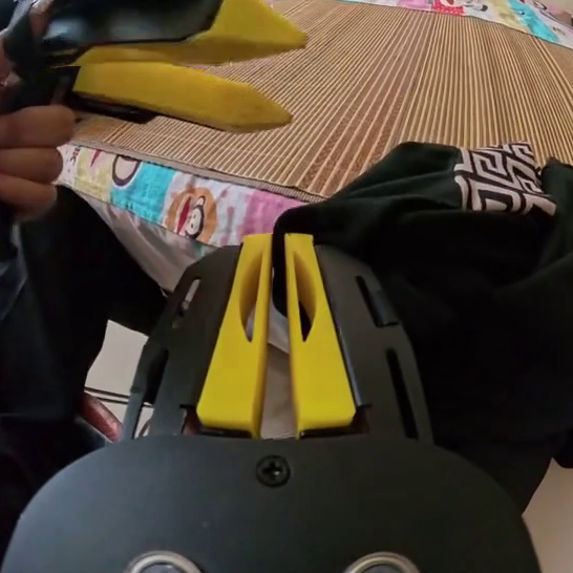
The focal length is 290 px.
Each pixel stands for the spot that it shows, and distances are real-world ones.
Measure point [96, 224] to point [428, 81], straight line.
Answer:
roughly 26.0 inches
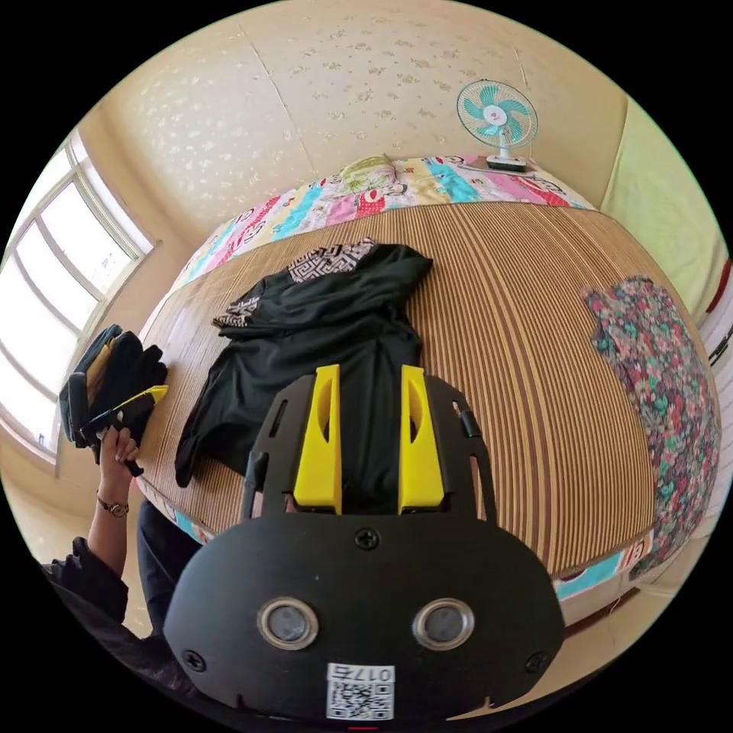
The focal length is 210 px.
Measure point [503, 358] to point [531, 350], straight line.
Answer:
roughly 2.2 inches
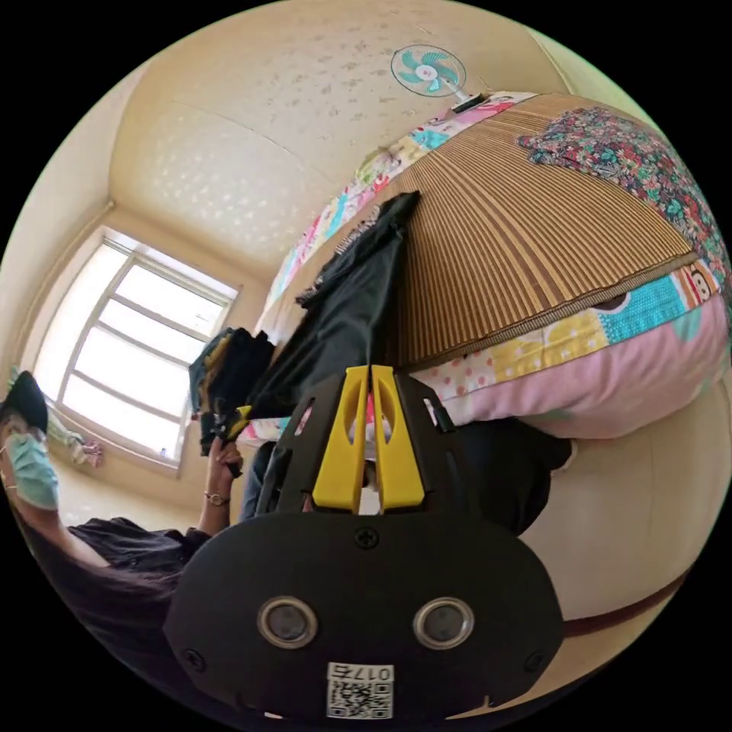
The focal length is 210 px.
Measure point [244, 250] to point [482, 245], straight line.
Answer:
roughly 102.9 inches
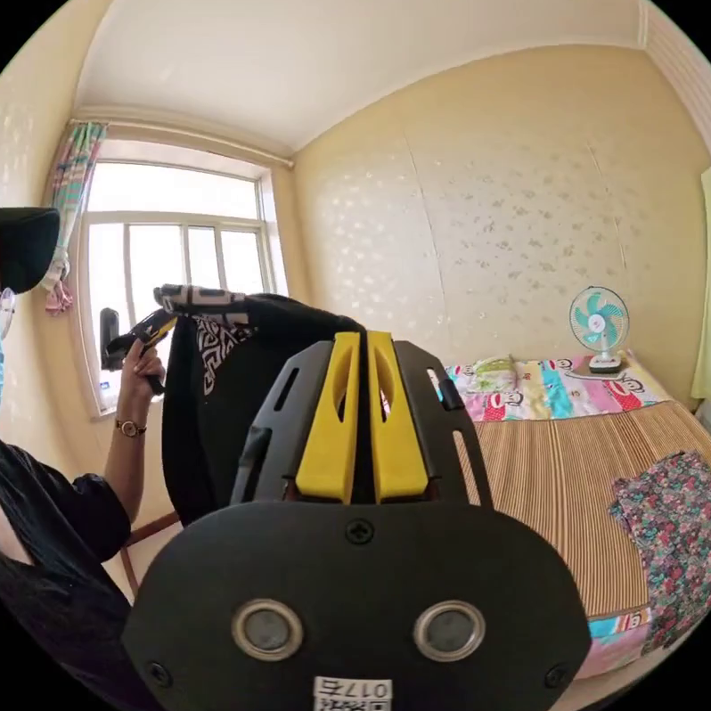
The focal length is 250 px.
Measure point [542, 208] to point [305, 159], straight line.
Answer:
roughly 101.0 inches
